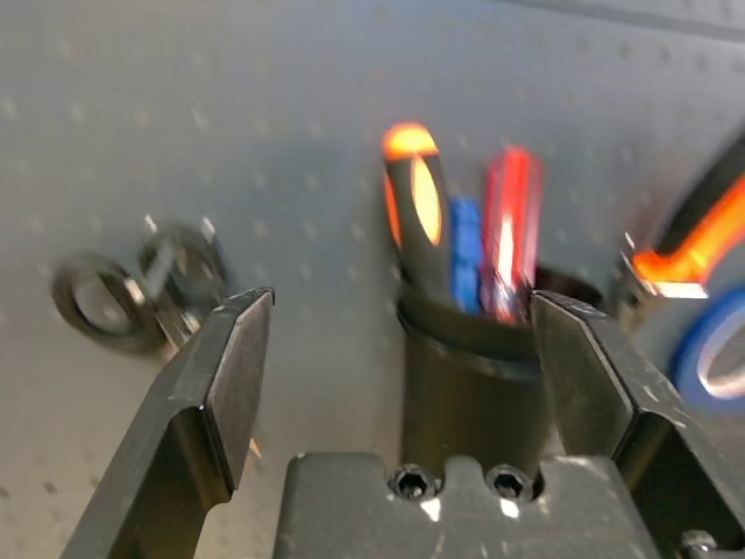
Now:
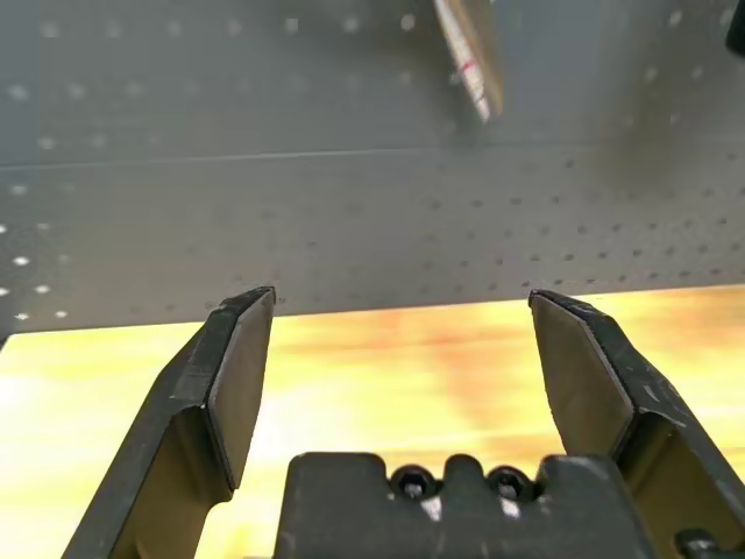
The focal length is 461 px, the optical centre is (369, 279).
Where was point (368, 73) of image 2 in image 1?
hidden
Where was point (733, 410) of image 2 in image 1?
out of view
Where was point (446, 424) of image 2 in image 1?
out of view
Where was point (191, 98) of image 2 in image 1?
[41, 466]
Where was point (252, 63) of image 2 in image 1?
[94, 444]
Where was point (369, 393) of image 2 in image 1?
out of view
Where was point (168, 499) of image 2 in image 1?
on the gripper
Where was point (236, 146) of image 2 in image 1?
[78, 492]
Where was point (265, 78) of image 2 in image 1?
[105, 451]
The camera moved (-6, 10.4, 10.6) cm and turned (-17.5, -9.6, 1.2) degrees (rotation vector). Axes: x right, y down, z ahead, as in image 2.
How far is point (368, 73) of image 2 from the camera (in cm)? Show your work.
In image 1: hidden, so can't triangulate
Estimated depth: about 20.4 cm
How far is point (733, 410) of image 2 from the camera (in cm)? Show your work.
In image 1: out of view, so can't triangulate
Estimated depth: about 26.7 cm
